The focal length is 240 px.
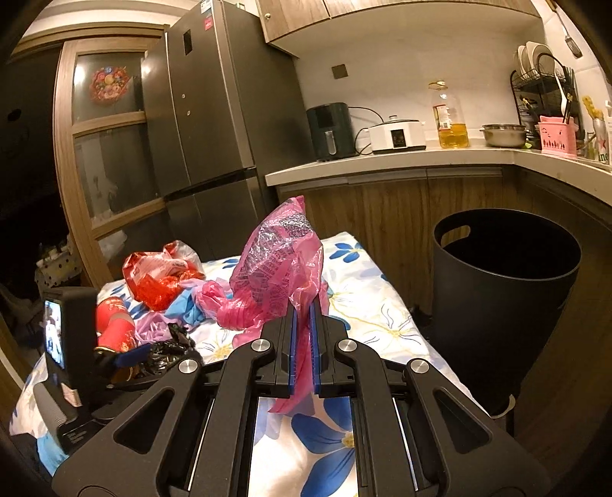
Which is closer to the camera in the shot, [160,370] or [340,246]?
[160,370]

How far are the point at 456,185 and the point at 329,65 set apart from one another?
1064 millimetres

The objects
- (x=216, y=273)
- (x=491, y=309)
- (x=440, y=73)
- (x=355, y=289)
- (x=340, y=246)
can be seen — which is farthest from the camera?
(x=440, y=73)

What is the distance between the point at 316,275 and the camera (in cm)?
12.3

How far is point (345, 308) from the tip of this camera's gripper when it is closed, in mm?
180

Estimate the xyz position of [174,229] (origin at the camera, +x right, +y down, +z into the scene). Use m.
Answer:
(-0.775, -0.080, 1.260)

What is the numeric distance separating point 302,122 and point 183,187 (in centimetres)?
77.4

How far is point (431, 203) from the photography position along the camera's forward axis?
720 millimetres

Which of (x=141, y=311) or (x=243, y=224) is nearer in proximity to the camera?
(x=141, y=311)

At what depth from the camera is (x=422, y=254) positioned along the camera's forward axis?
2.638ft

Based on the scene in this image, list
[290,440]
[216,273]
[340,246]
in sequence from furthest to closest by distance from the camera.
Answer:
[340,246], [216,273], [290,440]

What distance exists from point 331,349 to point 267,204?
3.059 ft

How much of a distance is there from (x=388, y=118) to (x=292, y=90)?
0.576 meters

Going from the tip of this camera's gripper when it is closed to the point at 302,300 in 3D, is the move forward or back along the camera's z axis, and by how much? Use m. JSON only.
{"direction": "back", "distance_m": 0.018}

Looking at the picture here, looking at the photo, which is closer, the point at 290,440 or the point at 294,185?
the point at 290,440

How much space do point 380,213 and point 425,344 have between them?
0.674 metres

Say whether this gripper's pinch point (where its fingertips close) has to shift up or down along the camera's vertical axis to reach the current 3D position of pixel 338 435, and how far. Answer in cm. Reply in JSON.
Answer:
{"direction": "down", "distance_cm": 10.9}

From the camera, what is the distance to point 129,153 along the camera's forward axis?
3.506ft

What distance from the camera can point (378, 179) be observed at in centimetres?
77.7

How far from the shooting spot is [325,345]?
0.260 ft

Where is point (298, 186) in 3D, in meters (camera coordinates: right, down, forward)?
(-0.018, -0.231, 0.930)

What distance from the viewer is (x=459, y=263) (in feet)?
0.618

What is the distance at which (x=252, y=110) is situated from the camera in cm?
87.4

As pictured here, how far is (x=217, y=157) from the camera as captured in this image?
0.881 meters

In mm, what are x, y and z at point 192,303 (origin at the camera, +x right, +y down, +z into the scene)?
(-156, 86, 296)

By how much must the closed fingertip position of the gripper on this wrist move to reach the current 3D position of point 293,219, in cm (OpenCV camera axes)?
(-0.7, -5.1, 1.1)

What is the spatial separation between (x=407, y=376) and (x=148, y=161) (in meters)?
1.642
